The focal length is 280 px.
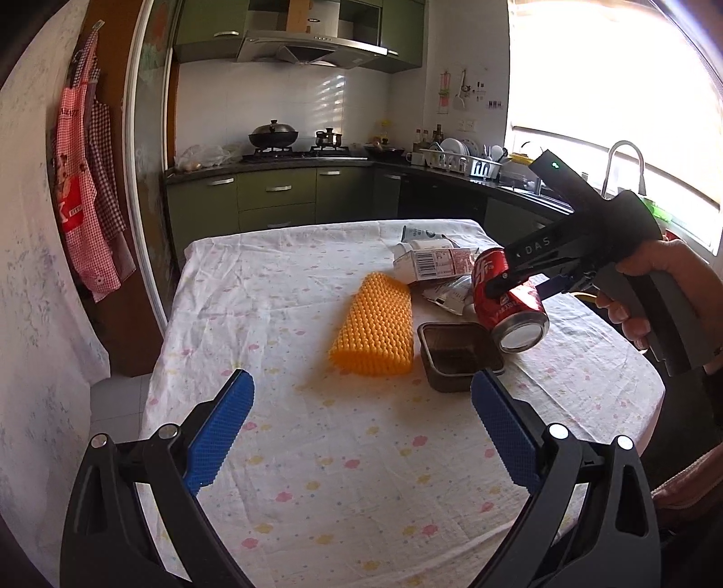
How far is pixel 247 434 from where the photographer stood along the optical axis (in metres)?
0.167

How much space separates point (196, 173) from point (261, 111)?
0.780 meters

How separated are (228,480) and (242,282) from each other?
0.855ft

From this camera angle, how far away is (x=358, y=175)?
64.19 inches

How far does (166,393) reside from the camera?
0.181m

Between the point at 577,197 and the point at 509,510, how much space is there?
9.04 inches

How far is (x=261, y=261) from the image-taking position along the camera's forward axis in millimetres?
404

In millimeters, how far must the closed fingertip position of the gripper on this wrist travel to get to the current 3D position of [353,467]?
78

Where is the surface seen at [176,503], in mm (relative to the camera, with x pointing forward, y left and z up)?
(39, 41, -46)

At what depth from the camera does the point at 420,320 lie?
0.301m

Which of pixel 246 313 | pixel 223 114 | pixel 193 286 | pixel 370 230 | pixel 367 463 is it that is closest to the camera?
pixel 367 463

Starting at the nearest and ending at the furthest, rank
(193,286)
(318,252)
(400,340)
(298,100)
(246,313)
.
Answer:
(400,340), (246,313), (193,286), (318,252), (298,100)

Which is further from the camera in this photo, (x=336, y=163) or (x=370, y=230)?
(x=336, y=163)

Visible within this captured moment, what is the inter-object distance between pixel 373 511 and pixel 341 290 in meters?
0.258

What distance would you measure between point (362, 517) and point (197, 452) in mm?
116

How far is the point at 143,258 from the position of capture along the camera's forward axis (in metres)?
0.750

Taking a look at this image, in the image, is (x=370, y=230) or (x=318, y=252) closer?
(x=318, y=252)

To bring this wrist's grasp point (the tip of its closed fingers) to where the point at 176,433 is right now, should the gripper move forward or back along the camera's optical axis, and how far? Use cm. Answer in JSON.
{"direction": "back", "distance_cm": 6.8}

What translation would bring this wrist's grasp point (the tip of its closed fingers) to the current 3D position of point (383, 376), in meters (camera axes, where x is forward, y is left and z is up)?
(0.097, -0.021, -0.031)

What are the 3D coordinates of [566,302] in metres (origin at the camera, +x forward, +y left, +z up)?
(0.361, -0.338, -0.007)

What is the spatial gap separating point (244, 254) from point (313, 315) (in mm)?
196

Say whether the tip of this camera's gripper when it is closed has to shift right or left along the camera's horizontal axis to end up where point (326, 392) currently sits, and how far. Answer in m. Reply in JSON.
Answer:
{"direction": "left", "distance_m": 0.025}

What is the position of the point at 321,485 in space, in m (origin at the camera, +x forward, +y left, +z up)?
(0.142, 0.023, -0.115)

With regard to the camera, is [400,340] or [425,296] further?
[425,296]

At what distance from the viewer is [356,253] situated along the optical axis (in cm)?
45.1

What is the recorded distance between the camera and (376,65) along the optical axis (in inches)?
64.10

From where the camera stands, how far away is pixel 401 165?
148.0cm
